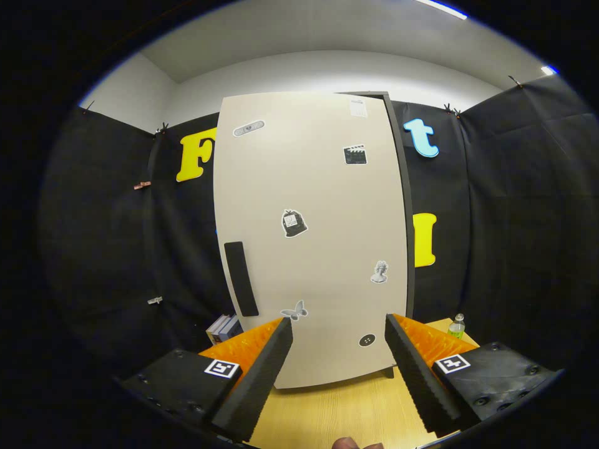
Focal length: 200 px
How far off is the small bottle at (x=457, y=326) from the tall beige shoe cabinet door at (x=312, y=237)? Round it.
24 in
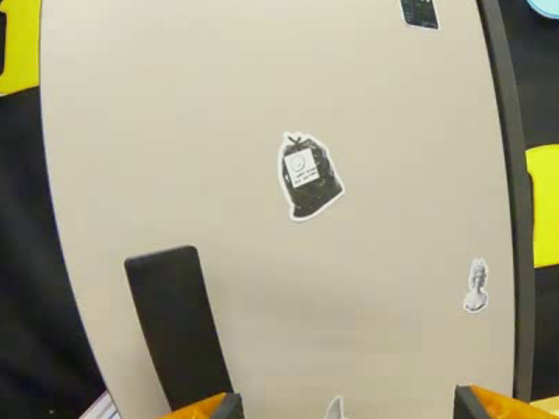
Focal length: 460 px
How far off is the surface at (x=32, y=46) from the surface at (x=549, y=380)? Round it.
58 in
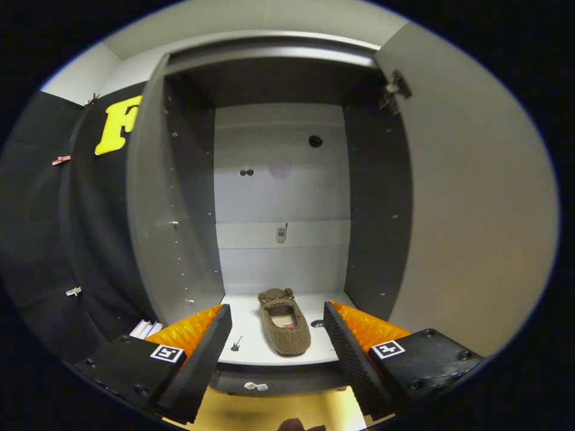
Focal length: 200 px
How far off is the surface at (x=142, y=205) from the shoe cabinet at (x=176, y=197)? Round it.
4 in
